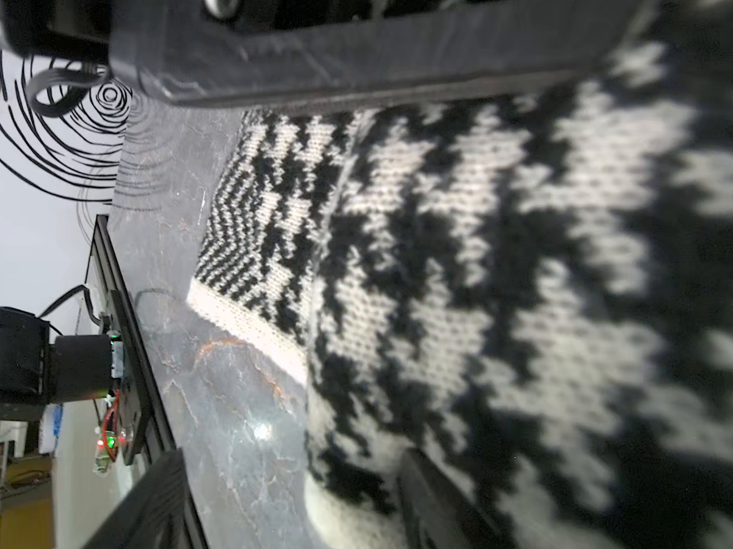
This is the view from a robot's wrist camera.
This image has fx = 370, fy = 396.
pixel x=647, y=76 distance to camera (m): 0.071
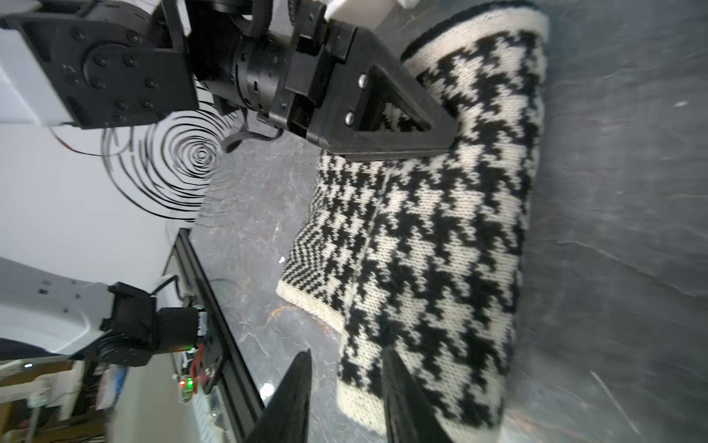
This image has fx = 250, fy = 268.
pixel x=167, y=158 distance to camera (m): 0.576
